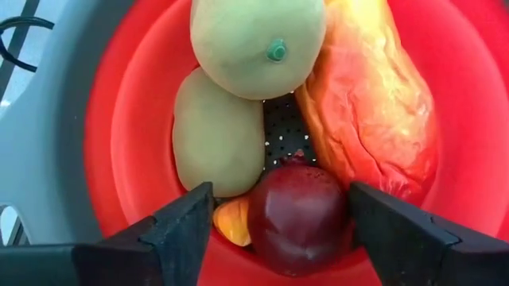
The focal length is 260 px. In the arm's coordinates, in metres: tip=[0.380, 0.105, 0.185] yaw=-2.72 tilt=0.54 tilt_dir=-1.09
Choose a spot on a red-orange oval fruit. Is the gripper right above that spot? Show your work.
Red-orange oval fruit: at (370, 111)
Where the gripper would land: (280, 190)
Offset right in the picture: about 0.036 m
Offset up in the picture: about 0.031 m
Picture right, in the arm's axes = (cos(yaw), sin(yaw)) = (cos(-2.72), sin(-2.72)) = (-0.912, -0.409)
Picture up, in the arm's axes = (-sin(yaw), cos(yaw)) = (0.409, -0.912)
Move = offset right * picture right + offset up * picture up = 0.036 * (-0.912, -0.409) + 0.031 * (0.409, -0.912) = (-0.020, -0.043) m
Goal = tip + move = (0.380, 0.105) + (-0.020, -0.043) = (0.360, 0.062) m
Distance to move = sqrt((-0.020)^2 + (-0.043)^2) = 0.047 m
Lined up (within 0.02 m)? 0.047 >= 0.02, so no
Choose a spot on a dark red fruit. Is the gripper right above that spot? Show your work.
Dark red fruit: at (298, 214)
Where the gripper would land: (280, 190)
Offset right in the picture: about 0.006 m
Offset up in the picture: about -0.009 m
Picture right, in the arm's axes = (cos(yaw), sin(yaw)) = (cos(-2.72), sin(-2.72)) = (-0.912, -0.409)
Picture up, in the arm's axes = (-sin(yaw), cos(yaw)) = (0.409, -0.912)
Move = offset right * picture right + offset up * picture up = 0.006 * (-0.912, -0.409) + (-0.009) * (0.409, -0.912) = (-0.009, 0.006) m
Goal = tip + move = (0.380, 0.105) + (-0.009, 0.006) = (0.371, 0.111) m
Distance to move = sqrt((-0.009)^2 + 0.006^2) = 0.011 m
Lined up (within 0.02 m)? 0.011 < 0.02, so yes
